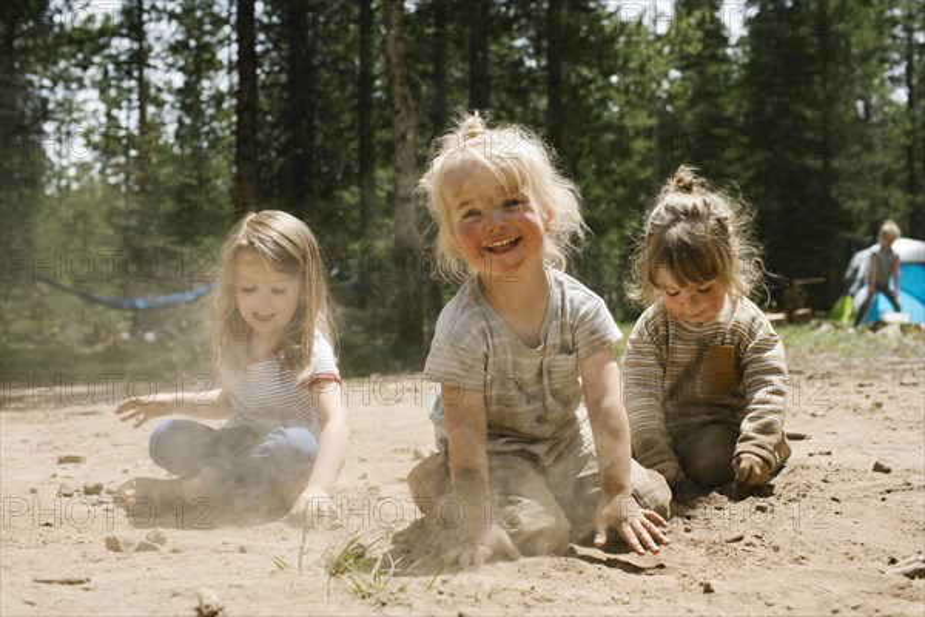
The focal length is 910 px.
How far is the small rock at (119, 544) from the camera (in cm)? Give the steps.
Opposite edges: (104, 540), (134, 546)
Physical size ~ 9.1 cm
Size in pixels = sqrt((134 - 104)**2 + (546 - 540)**2) = 31 px
Depth = focal length * physical size / size in pixels = 910 * 9.1 / 31 = 267.1 cm
